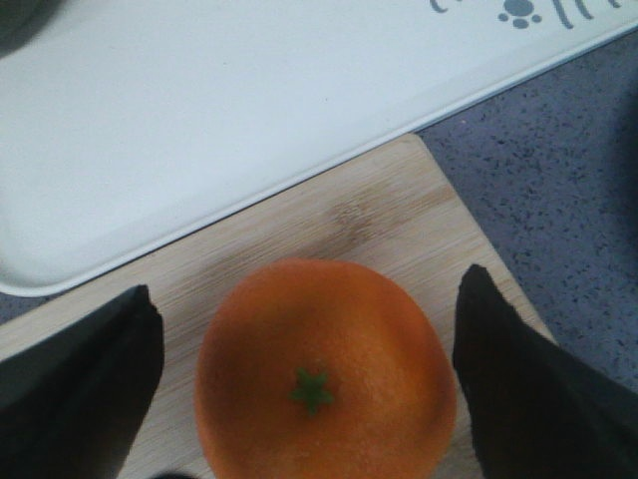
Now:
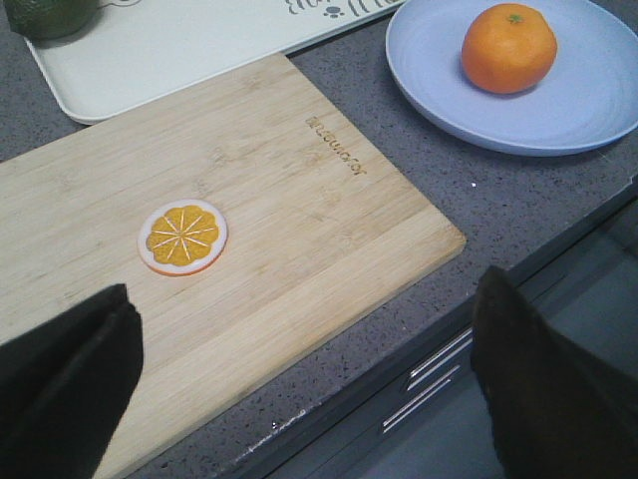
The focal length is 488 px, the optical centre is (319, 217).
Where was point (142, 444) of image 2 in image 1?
out of view
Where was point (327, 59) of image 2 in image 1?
[503, 136]
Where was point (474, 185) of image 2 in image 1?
out of view
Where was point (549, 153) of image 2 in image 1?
out of view
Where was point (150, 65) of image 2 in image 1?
[152, 125]
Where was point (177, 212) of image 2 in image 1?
out of view
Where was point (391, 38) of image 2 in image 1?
out of view
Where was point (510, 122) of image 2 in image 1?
out of view
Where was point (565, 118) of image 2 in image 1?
out of view
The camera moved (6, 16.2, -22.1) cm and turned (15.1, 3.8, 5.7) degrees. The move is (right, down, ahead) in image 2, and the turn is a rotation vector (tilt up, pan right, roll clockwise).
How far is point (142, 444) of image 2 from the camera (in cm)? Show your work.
In image 1: out of view, so can't triangulate
Depth by eye ≈ 25.6 cm
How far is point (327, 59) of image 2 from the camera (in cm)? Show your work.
In image 1: (503, 136)
Lens distortion: small
Corrected for the turn = (503, 136) rotated by (-15.1, -3.8, -5.7) degrees = (462, 250)
Parallax in y = 250 - 59 = 191 px
Pixels from centre = 250 - 217 = 33 px
Depth = (focal length × move down - pixels from centre × move ahead) / parallax = (488 × 16.2 - 33 × (-22.1)) / 191 = (7905.6 - (-729.3)) / 191 = 8634.9 / 191 = 45.2 cm
